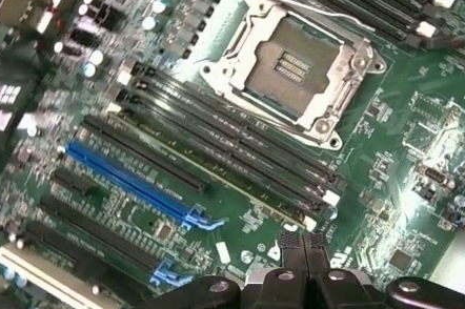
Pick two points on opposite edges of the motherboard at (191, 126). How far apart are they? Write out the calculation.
Physical size ≈ 29.0 cm
Edge pixels: (48, 50), (438, 259)
Apparent size = √((438 − 48)² + (259 − 50)²) = 442 px
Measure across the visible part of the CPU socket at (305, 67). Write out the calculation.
Physical size ≈ 8.4 cm
Edge pixels: (236, 29), (353, 94)
Apparent size = √((353 − 236)² + (94 − 29)²) = 134 px
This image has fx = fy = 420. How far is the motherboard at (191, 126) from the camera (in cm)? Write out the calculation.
Depth = focal length × physical size ÷ apparent size = 420 × 29.0 ÷ 442 = 27.6 cm
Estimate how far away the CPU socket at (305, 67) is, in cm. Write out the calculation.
Depth = focal length × physical size ÷ apparent size = 420 × 8.4 ÷ 134 = 26.3 cm
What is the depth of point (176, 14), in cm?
26.9
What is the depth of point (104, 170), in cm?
26.6
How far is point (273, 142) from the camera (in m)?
0.263
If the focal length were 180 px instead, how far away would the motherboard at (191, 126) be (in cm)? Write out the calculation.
Depth = focal length × physical size ÷ apparent size = 180 × 29.0 ÷ 442 = 11.8 cm
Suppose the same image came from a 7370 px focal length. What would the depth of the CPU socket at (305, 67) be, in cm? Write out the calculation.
Depth = focal length × physical size ÷ apparent size = 7370 × 8.4 ÷ 134 = 462.0 cm
